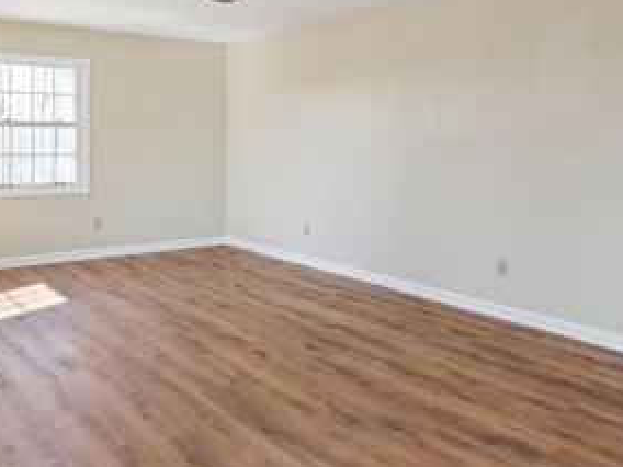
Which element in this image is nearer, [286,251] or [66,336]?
[66,336]

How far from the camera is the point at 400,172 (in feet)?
18.0

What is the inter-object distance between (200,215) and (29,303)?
2785 mm

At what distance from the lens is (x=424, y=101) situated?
516 cm

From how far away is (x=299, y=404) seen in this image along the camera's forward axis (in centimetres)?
333

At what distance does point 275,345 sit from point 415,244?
5.66ft

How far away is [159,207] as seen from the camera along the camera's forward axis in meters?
7.49

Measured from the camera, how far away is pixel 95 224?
279 inches

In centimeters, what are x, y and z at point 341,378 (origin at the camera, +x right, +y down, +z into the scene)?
(17, 75, 365)

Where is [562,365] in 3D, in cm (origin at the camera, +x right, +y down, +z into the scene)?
(142, 72, 381)

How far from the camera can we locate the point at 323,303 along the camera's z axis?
520cm

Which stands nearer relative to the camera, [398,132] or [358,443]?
[358,443]

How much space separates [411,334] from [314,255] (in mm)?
2301

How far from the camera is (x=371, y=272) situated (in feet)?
19.3

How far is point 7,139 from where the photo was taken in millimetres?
6513

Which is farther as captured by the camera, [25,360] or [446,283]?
[446,283]

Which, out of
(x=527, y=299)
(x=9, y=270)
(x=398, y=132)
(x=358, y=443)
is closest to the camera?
(x=358, y=443)

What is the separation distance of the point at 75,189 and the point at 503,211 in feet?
14.6

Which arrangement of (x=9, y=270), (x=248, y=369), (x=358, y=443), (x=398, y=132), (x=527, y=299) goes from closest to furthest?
(x=358, y=443) < (x=248, y=369) < (x=527, y=299) < (x=398, y=132) < (x=9, y=270)

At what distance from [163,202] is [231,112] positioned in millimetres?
1308

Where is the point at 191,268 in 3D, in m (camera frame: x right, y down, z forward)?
(-1.15, 0.31, 6.53)

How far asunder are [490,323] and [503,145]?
1241mm

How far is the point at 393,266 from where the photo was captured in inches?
223
